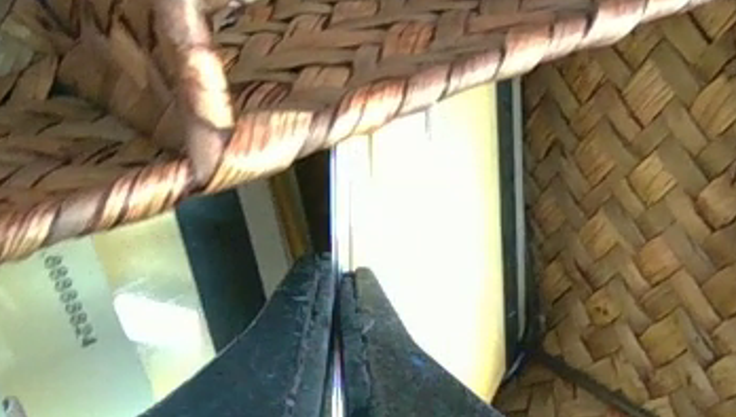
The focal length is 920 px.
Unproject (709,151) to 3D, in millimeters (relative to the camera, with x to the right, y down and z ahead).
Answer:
(61, -10, 163)

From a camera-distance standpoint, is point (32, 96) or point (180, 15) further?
point (32, 96)

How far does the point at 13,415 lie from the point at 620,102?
0.416 feet

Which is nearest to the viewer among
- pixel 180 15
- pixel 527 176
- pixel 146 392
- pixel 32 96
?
pixel 180 15

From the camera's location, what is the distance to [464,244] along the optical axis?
200 mm

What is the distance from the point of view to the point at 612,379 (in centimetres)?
21.1

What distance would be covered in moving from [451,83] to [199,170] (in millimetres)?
33

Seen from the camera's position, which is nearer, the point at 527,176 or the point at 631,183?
the point at 631,183

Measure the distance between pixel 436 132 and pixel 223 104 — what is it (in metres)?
0.094

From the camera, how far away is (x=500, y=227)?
8.30 inches

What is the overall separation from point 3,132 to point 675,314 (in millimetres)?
133

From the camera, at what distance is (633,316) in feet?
0.654

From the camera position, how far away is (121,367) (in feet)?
0.541

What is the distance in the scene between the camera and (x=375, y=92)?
0.108m

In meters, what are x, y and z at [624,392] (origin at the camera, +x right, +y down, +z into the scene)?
(0.058, 0.041, 0.208)

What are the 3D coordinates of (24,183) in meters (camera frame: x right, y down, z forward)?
(-0.039, -0.003, 0.103)

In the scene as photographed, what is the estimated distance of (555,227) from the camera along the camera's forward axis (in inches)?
8.44

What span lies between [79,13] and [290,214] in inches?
2.25

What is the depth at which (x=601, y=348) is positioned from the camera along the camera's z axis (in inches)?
8.35

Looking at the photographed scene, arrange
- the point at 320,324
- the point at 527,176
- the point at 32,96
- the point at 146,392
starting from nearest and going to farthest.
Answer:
1. the point at 320,324
2. the point at 32,96
3. the point at 146,392
4. the point at 527,176

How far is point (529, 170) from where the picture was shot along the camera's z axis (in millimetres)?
215

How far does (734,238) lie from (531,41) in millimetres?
72

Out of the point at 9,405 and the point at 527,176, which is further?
the point at 527,176
